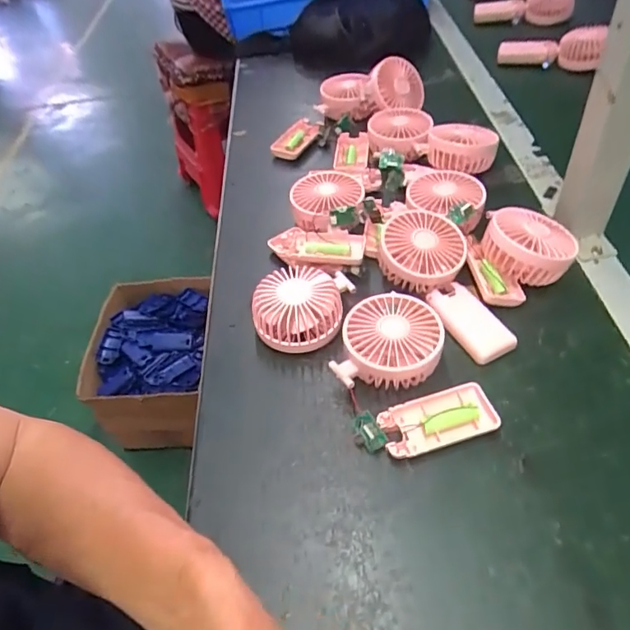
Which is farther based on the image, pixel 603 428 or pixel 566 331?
pixel 566 331

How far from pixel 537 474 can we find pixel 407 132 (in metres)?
0.49

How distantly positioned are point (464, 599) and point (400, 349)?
193 millimetres

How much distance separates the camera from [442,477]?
390 mm

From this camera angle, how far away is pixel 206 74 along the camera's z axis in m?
1.53

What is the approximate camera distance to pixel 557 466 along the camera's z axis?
38.7 cm

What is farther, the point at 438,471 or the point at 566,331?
the point at 566,331

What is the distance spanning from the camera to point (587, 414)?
1.362 ft

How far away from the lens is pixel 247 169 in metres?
0.70

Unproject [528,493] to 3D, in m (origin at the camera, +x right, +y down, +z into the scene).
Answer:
(0.162, 0.135, 0.375)

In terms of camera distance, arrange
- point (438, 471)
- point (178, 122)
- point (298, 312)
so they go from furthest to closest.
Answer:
point (178, 122)
point (298, 312)
point (438, 471)

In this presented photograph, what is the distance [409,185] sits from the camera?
0.60 metres

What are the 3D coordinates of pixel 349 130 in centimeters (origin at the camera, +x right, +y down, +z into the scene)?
(4.9, -26.7, 71.7)

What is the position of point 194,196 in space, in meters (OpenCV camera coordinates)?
(-0.456, -0.446, 1.871)

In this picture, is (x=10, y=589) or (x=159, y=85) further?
(x=159, y=85)

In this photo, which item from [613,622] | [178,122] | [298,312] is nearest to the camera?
[613,622]

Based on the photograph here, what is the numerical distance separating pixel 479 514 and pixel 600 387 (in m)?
0.17

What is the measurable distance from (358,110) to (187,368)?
669 millimetres

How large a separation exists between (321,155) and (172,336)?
0.62 m

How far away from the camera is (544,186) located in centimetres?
63.7

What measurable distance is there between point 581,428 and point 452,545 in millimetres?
150

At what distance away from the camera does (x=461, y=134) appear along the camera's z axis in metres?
0.67

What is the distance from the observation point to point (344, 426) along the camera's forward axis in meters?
0.43
